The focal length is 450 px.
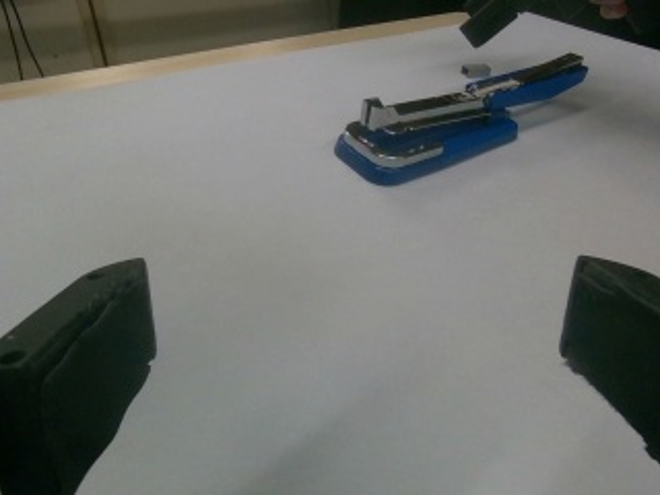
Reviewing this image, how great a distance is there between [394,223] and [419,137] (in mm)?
73

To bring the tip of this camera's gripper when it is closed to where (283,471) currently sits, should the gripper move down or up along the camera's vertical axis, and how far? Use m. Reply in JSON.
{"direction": "down", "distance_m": 0.066}

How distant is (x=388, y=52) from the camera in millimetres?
449

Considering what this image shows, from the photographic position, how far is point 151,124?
0.31 m

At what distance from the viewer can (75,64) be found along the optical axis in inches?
50.29

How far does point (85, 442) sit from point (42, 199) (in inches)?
8.59

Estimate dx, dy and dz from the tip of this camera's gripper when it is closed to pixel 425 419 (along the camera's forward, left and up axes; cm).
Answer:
(5.0, -3.0, -5.5)

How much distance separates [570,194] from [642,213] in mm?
41

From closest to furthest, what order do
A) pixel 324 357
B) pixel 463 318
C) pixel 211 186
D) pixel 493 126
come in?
pixel 324 357
pixel 463 318
pixel 211 186
pixel 493 126

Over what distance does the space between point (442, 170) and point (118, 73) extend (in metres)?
0.33

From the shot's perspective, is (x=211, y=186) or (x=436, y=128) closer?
(x=211, y=186)

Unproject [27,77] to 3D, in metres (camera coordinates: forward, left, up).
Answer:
(1.178, 0.825, 0.464)

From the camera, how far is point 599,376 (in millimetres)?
86

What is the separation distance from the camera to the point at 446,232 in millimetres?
245

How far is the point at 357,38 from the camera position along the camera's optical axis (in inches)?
21.73

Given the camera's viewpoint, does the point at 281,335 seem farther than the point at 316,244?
No

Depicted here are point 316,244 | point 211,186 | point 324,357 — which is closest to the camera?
point 324,357

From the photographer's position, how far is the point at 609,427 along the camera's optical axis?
0.17 meters

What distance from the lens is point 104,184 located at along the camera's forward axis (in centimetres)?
25.3

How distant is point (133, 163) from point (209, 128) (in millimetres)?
62

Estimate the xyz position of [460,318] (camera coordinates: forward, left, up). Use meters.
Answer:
(0.200, -0.057, -0.031)

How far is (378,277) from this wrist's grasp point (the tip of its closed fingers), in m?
0.10

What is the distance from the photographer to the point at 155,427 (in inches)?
5.98

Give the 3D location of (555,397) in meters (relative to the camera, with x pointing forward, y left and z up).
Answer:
(0.175, -0.086, -0.057)

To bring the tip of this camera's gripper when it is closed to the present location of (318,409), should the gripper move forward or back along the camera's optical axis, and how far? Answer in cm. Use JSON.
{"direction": "forward", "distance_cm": 4.9}

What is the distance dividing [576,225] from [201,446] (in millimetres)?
227

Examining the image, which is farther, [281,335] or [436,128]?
[436,128]
